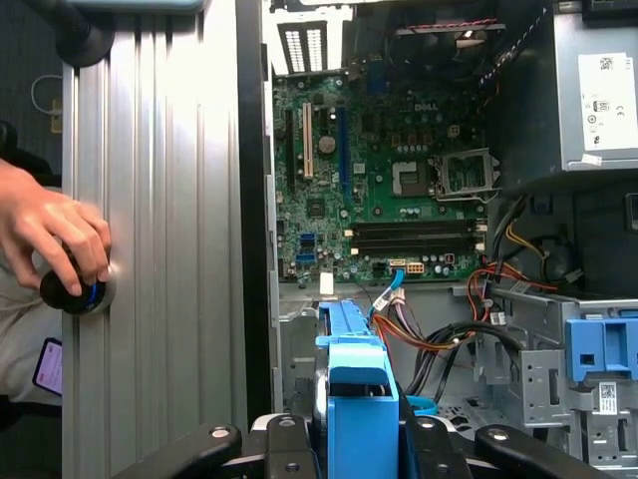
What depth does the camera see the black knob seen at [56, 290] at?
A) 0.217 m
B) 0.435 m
B
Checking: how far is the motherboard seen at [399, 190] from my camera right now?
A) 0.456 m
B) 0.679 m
A
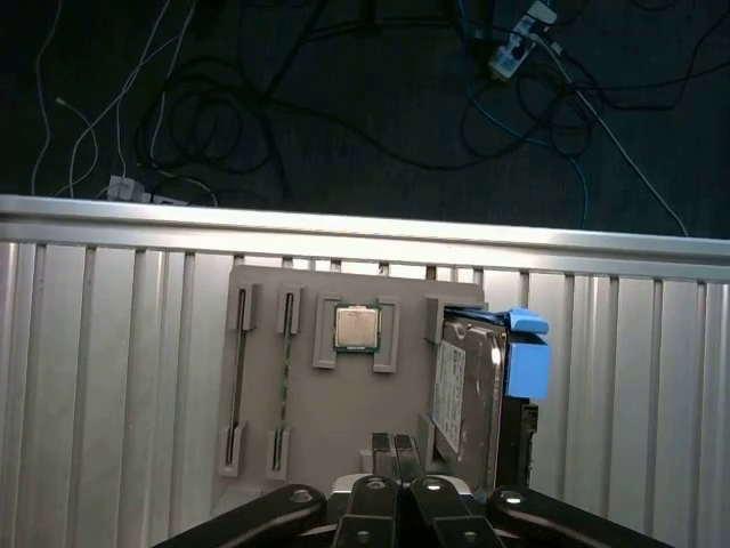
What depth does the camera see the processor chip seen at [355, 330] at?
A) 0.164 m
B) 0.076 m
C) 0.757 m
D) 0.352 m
D
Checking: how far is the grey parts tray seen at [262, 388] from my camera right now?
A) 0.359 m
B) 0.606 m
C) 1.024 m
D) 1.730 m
A
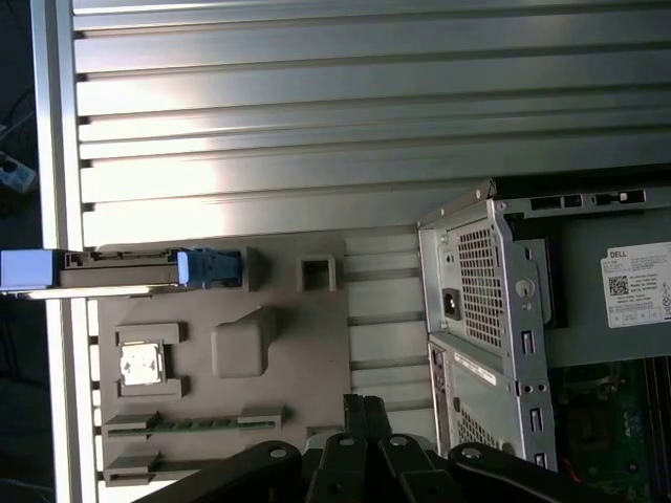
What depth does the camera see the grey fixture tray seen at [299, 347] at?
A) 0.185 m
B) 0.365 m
B
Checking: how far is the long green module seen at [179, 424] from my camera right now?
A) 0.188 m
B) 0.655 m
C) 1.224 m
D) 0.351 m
D
